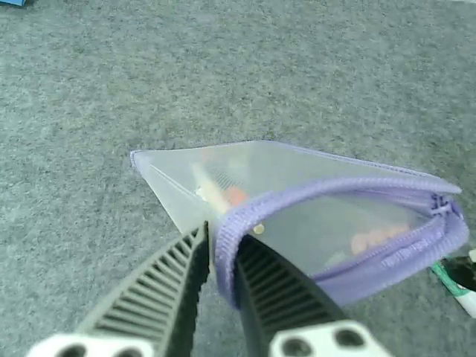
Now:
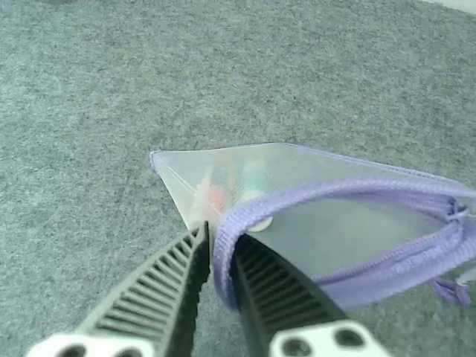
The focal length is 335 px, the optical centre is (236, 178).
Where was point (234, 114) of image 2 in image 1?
[210, 114]
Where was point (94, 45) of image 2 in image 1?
[63, 54]
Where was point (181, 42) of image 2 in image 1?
[151, 45]
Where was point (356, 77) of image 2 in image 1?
[329, 68]
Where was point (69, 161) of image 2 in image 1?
[45, 173]
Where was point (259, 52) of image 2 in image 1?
[231, 50]
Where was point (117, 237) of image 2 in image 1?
[99, 247]
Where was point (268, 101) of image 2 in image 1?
[243, 98]
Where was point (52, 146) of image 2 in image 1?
[26, 159]
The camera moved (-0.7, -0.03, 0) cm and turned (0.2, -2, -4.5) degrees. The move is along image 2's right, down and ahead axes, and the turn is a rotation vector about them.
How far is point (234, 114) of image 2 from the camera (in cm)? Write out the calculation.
Match in image 1: (210, 114)
Lens distortion: small
With the camera's turn undone = (210, 114) rotated by (-0.2, 2, 4.5) degrees = (227, 114)
Parallax in x = 227 − 234 = -7 px, too small to triangulate
Estimated depth ≈ 34.0 cm
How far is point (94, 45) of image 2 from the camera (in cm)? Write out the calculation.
Match in image 1: (63, 54)
Lens distortion: small
With the camera's turn undone = (63, 54) rotated by (-0.2, 2, 4.5) degrees = (88, 45)
Parallax in x = 88 − 94 = -6 px, too small to triangulate
Estimated depth ≈ 35.0 cm
